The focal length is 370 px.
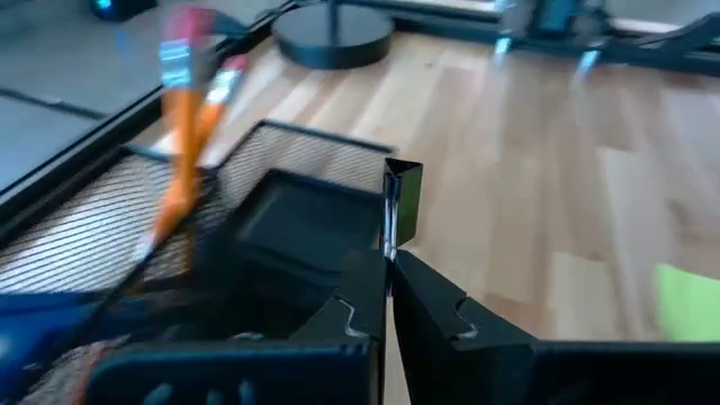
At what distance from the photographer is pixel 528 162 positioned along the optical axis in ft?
1.10

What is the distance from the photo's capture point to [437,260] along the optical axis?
10.10 inches

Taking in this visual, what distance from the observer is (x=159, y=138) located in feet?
1.15

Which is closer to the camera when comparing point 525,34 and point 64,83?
point 525,34

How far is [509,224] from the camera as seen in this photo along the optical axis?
28.1cm

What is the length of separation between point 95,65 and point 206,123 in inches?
114.87

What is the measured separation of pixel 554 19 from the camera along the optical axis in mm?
478

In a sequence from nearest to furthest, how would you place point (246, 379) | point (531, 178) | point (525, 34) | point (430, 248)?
point (246, 379)
point (430, 248)
point (531, 178)
point (525, 34)

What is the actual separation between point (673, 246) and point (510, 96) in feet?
0.74

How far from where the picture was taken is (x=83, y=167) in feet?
1.03

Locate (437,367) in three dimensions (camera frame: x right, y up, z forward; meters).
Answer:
(0.014, -0.030, 0.066)

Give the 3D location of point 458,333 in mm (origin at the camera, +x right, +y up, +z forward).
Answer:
(16, -21, 61)

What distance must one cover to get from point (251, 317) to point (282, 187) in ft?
0.40

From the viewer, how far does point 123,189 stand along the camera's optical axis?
0.30 metres

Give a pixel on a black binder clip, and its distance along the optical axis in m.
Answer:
(401,203), 0.102 m

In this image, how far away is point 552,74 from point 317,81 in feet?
0.97

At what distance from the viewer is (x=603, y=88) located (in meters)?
0.43

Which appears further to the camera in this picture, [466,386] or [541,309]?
[541,309]
